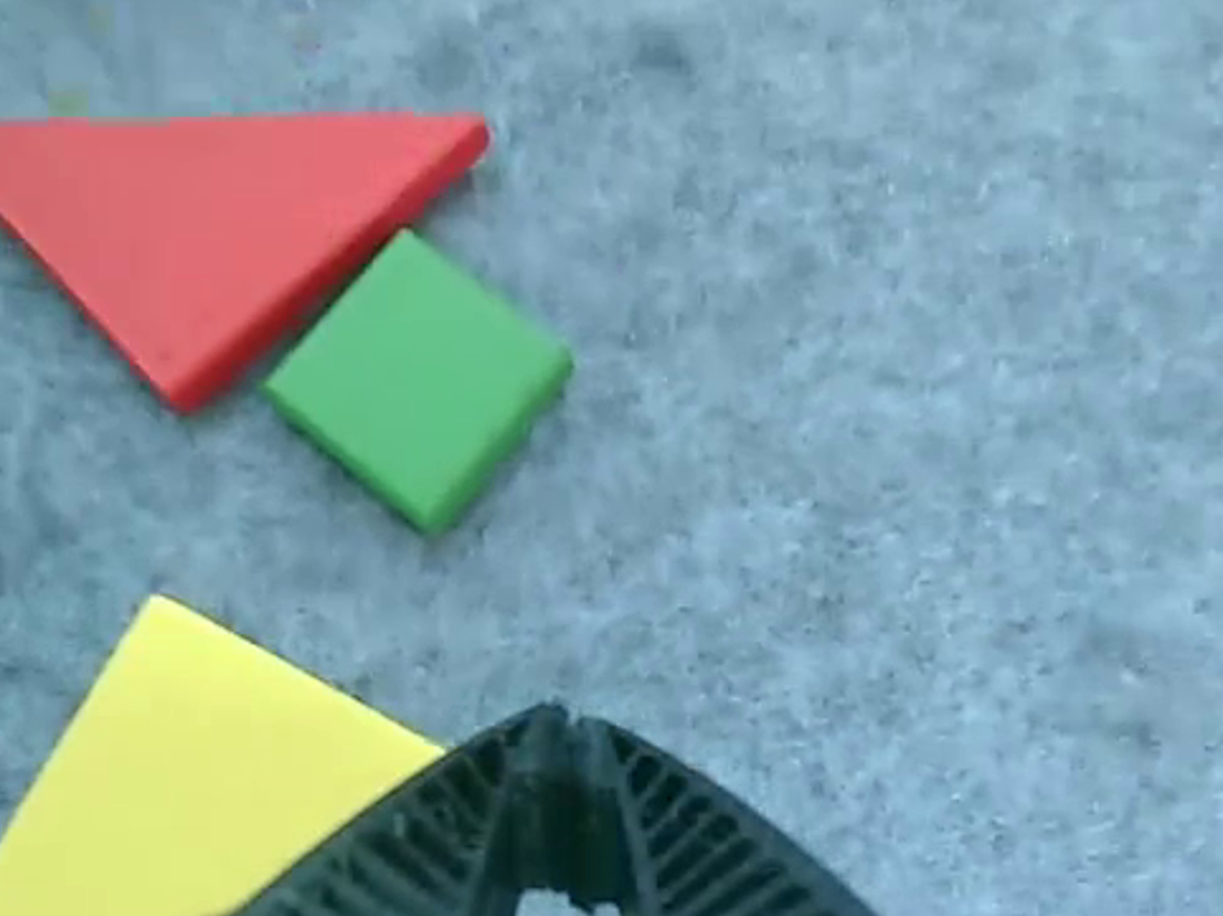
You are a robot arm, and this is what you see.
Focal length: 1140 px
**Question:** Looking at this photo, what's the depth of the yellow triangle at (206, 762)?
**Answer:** Approximately 168 mm.

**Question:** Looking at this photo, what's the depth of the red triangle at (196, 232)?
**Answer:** Approximately 186 mm.

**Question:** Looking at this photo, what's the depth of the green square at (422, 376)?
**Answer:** Approximately 178 mm.

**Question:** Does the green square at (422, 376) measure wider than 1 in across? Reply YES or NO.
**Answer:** YES

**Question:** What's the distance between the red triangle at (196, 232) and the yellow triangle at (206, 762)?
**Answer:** roughly 85 mm

